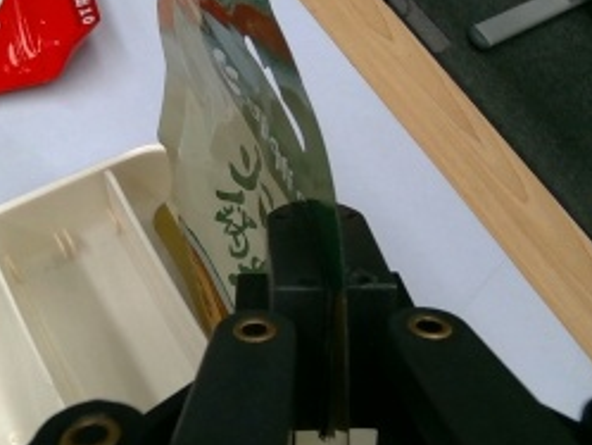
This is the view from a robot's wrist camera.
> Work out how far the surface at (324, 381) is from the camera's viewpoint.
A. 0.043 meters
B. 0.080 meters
B
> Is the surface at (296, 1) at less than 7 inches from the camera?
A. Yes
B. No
B
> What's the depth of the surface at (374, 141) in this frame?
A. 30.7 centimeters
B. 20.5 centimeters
A
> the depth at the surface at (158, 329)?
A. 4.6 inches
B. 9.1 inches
B
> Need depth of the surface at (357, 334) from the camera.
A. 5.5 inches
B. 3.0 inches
B
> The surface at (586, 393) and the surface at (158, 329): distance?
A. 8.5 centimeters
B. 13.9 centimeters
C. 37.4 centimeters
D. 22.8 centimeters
D
